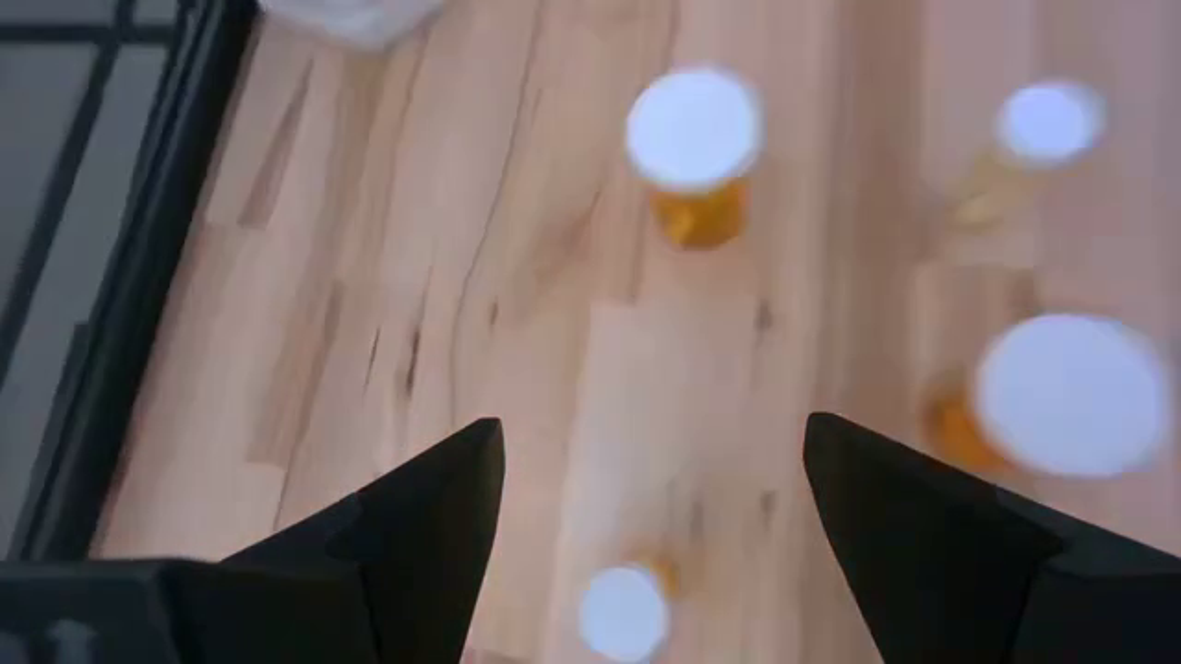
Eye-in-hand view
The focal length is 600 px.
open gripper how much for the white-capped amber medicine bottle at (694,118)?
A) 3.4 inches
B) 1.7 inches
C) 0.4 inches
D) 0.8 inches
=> B
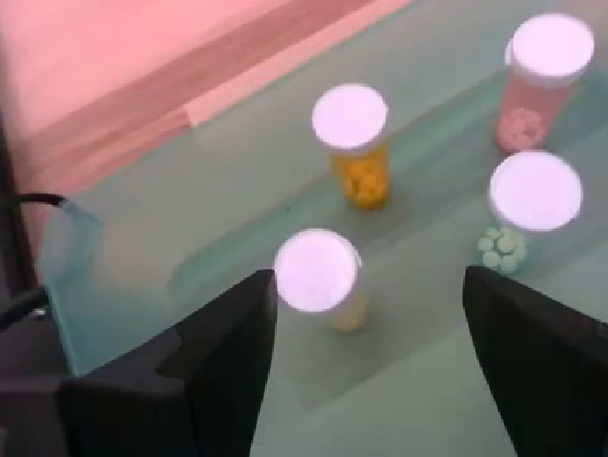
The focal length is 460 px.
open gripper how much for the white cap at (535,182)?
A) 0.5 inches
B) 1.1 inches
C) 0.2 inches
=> B
